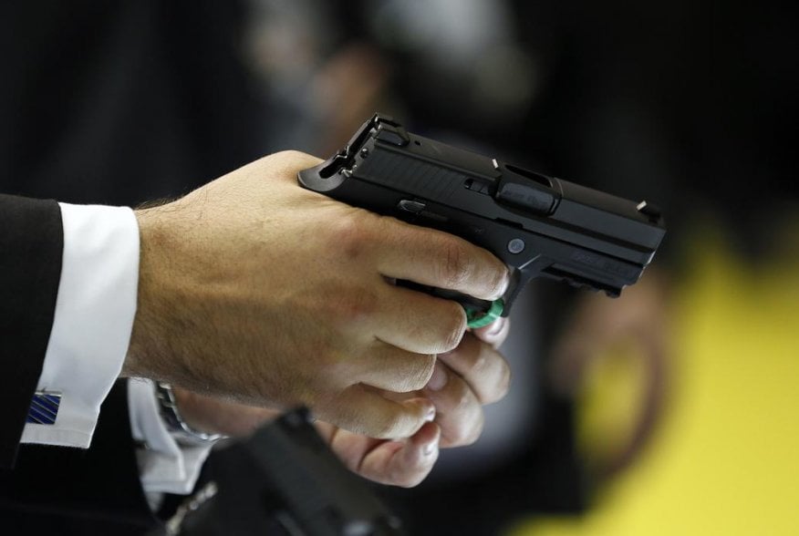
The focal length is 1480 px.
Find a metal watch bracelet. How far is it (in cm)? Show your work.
Position in the image: (178, 419)
Endpoints: (155, 382), (202, 444)
Size in pixels = √((202 − 155)² + (444 − 382)²) = 78 px
Real size ≈ 4.2 cm
Depth = focal length × real size / size in pixels = 1480 × 4.2 / 78 = 79.7 cm
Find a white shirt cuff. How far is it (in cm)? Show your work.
Position in the image: (89, 320)
Endpoints: (67, 446), (109, 207)
Size in pixels = √((109 − 67)² + (446 − 207)²) = 243 px
Real size ≈ 10.2 cm
Depth = focal length × real size / size in pixels = 1480 × 10.2 / 243 = 62.1 cm
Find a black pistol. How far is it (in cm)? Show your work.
Position in the image: (495, 210)
Endpoints: (301, 171), (651, 259)
Size in pixels = √((651 − 301)² + (259 − 171)²) = 361 px
Real size ≈ 16.5 cm
Depth = focal length × real size / size in pixels = 1480 × 16.5 / 361 = 67.6 cm
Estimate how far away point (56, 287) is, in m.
0.61
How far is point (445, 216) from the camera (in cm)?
67.0
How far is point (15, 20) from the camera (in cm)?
102.1
